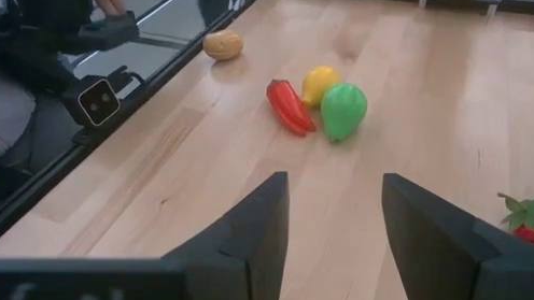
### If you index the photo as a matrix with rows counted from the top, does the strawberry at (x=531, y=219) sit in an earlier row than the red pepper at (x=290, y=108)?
no

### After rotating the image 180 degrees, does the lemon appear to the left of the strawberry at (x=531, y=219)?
no

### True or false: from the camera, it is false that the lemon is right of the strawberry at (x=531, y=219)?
true

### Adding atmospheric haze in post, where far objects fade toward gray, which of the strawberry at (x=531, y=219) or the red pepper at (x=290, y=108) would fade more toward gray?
the red pepper

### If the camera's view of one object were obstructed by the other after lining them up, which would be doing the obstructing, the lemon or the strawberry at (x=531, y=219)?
the strawberry

